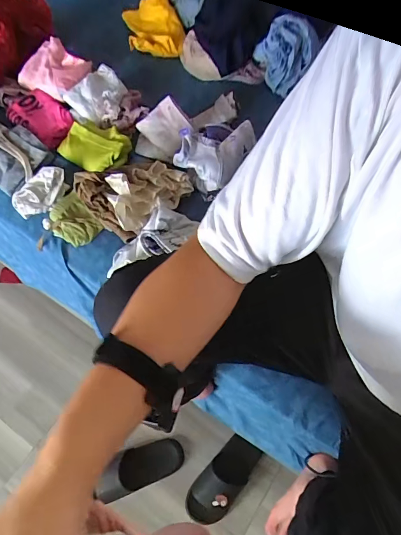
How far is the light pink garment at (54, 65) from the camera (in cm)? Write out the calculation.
Edges: (59, 39), (23, 87)
Physical size ≈ 14.6 cm
Size in pixels = √((59 − 23)² + (87 − 39)²) = 60 px
Focal length ≈ 360 px
Distance = focal length × physical size ÷ size in pixels = 360 × 14.6 ÷ 60 = 87.6 cm
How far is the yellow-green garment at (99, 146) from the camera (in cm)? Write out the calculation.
Edges: (69, 130), (126, 161)
Physical size ≈ 14.5 cm
Size in pixels = √((126 − 69)² + (161 − 130)²) = 65 px
Distance = focal length × physical size ÷ size in pixels = 360 × 14.5 ÷ 65 = 80.3 cm
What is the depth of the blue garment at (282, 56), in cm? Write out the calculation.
Edges: (307, 19), (265, 83)
Physical size ≈ 17.2 cm
Size in pixels = √((307 − 265)² + (83 − 19)²) = 77 px
Distance = focal length × physical size ÷ size in pixels = 360 × 17.2 ÷ 77 = 80.4 cm
